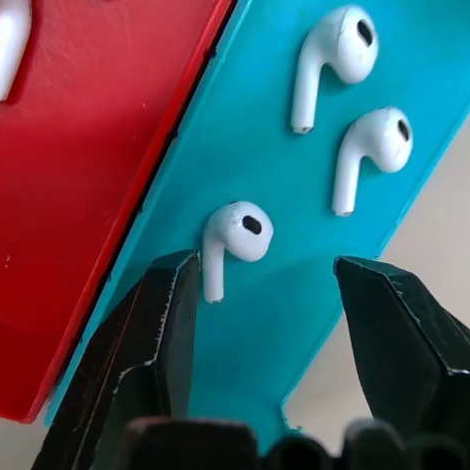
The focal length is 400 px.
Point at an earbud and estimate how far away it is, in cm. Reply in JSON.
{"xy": [231, 241], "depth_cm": 9.9}
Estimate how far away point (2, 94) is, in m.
0.088
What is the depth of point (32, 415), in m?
0.084
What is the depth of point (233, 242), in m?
0.099
